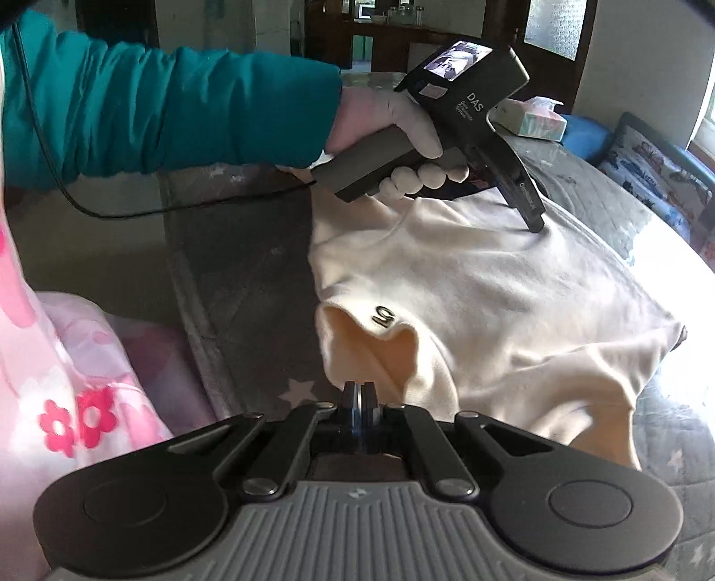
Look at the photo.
The direct distance between the teal sleeve at (178, 103) and point (308, 37) works out to 511 centimetres.
The direct distance between point (634, 341) and point (140, 254) works out to 49 centimetres.
The direct distance between point (584, 381) and point (574, 481) works out to 18 centimetres.
The direct distance between point (588, 89) and point (288, 192) works out to 218 centimetres.
Looking through the camera, the teal sleeve at (178, 103) is about 17 centimetres away.
Of point (308, 37) and point (634, 341), the more remote from the camera is point (308, 37).
